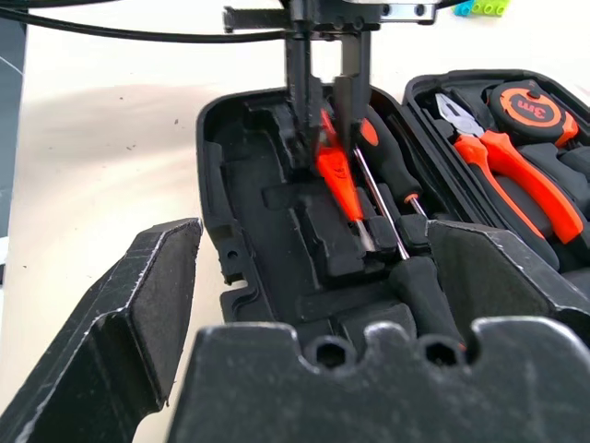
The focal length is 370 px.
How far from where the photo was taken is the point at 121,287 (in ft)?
0.20

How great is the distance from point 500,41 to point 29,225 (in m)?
0.46

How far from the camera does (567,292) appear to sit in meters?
0.06

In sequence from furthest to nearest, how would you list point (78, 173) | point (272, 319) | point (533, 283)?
point (78, 173) > point (272, 319) > point (533, 283)

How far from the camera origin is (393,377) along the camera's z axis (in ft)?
0.14

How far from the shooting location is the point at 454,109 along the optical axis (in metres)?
0.27

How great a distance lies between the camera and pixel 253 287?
6.53 inches

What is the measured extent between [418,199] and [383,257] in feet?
0.16

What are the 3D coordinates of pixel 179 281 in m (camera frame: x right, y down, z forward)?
(-0.025, 0.014, 0.082)

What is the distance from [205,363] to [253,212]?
17.1cm

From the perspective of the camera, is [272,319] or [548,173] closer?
[272,319]

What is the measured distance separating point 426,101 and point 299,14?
0.14 metres

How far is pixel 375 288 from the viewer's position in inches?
7.51

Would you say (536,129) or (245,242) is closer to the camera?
(245,242)

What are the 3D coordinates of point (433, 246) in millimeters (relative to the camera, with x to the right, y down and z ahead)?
(39, 7, 100)

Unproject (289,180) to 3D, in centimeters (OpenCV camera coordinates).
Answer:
(-0.2, -2.5, 23.0)

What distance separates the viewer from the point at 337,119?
22.0cm

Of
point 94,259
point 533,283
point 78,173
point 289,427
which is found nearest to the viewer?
point 289,427

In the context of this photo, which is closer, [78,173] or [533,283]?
[533,283]

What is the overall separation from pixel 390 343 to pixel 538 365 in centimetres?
1.8

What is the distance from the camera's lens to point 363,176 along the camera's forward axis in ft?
0.74

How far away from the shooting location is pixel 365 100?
20.7 centimetres

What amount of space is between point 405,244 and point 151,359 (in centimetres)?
15.8
